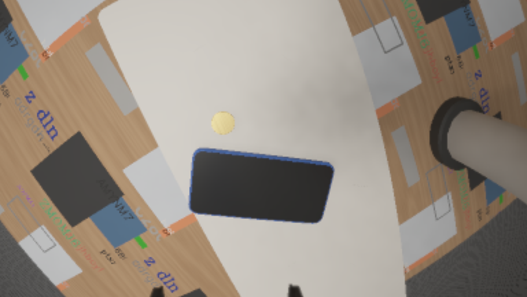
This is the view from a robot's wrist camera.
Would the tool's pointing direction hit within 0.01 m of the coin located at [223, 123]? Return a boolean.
false
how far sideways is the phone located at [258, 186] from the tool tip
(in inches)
1.4 in right
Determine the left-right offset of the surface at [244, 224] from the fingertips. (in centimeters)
2.3 cm right
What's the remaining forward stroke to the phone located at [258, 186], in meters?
0.208 m
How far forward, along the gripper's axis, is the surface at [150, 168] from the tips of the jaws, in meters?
0.215 m
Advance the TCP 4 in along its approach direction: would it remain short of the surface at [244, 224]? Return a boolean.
true
